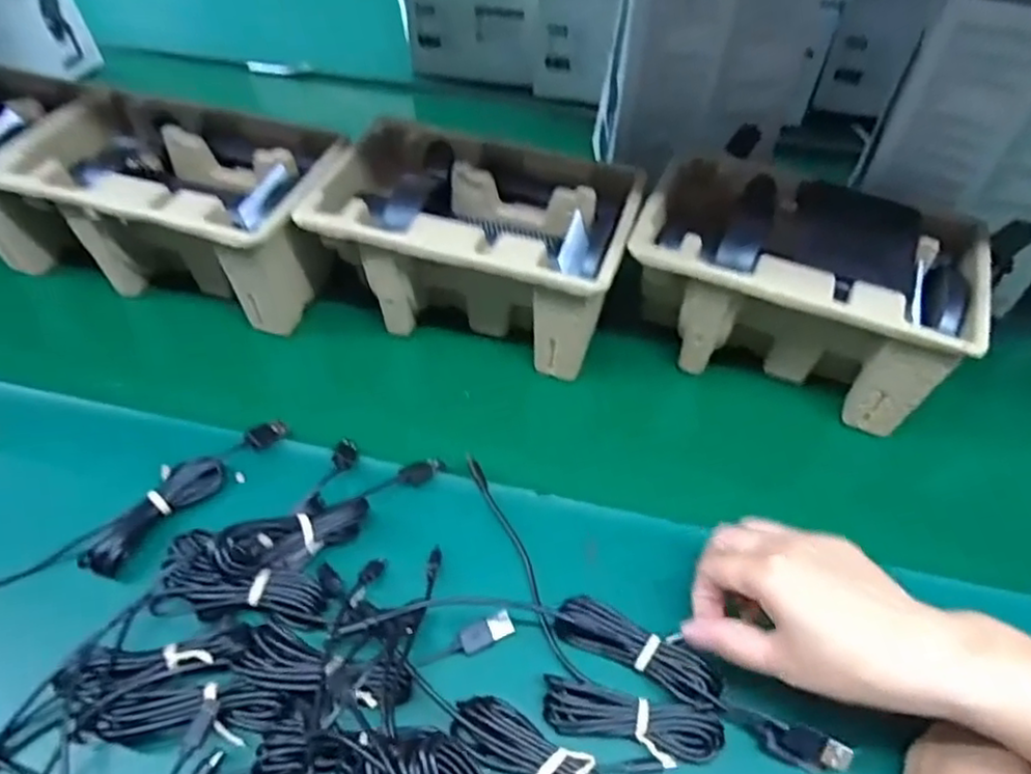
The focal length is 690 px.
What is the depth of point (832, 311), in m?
0.451
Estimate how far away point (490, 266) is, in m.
0.473
